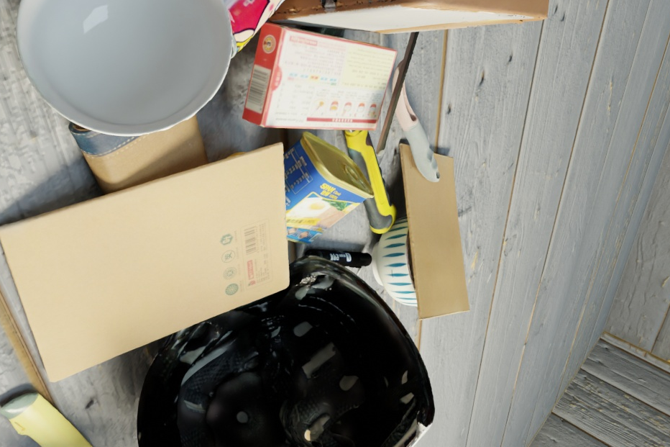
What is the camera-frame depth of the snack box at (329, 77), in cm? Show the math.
Edge pixels: (251, 72), (384, 99)
True size across the view ≈ 11.4 cm
Size in pixels = √((384 − 251)² + (99 − 72)²) = 136 px
Focal length ≈ 660 px
Depth = focal length × true size / size in pixels = 660 × 11.4 / 136 = 55.3 cm
